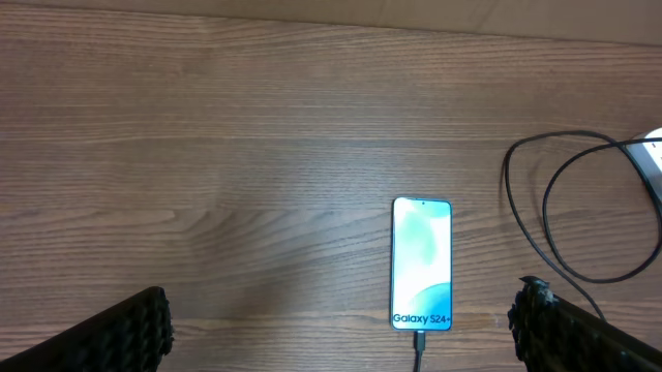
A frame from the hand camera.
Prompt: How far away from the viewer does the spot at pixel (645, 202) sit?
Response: 47.1 centimetres.

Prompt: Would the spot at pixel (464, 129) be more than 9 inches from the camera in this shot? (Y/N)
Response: Y.

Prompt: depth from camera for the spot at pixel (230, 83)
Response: 42.7 centimetres.

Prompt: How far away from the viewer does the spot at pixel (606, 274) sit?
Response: 44.7 centimetres.

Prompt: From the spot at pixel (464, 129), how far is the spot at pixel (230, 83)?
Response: 31.6 centimetres.

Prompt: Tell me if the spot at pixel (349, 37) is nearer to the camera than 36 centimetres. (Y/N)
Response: N.

